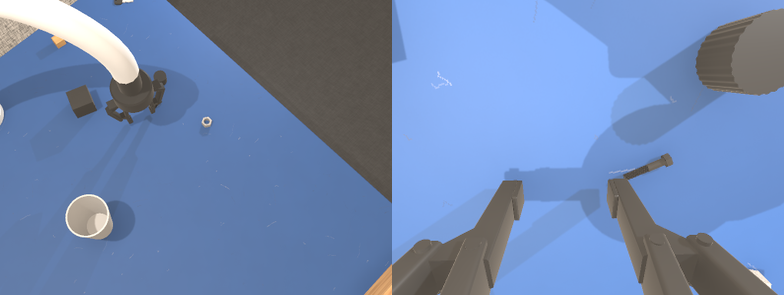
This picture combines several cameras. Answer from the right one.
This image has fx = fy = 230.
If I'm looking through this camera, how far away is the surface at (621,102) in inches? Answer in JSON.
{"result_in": 4.3}
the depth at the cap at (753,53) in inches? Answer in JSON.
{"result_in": 3.4}
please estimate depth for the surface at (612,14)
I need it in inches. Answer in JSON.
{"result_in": 3.8}
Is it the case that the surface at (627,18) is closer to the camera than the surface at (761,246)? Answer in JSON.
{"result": true}
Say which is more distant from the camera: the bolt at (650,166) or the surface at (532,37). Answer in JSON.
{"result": "bolt at (650,166)"}
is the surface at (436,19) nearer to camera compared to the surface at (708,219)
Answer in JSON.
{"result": true}
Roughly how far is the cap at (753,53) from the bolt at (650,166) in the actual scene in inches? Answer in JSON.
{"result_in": 2.3}
